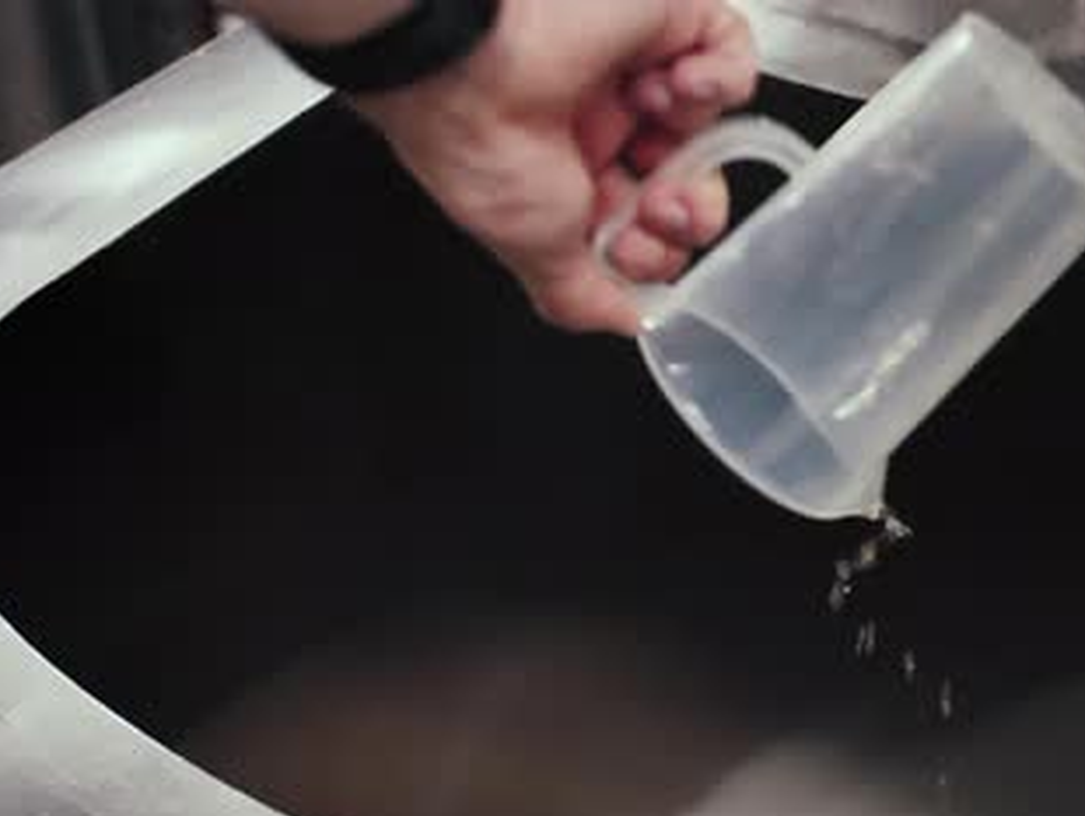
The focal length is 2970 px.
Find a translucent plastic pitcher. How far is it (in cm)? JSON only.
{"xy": [873, 264], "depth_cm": 106.2}
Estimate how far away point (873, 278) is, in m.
1.059
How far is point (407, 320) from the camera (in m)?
1.428
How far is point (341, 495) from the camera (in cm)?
142.3
